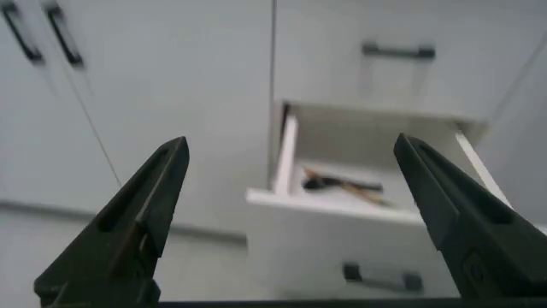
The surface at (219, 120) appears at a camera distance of 539mm.
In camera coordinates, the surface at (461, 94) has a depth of 449mm.
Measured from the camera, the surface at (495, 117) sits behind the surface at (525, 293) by 403mm.
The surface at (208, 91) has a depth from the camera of 501mm.
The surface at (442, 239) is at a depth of 95mm.
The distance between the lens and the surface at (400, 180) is 599mm.
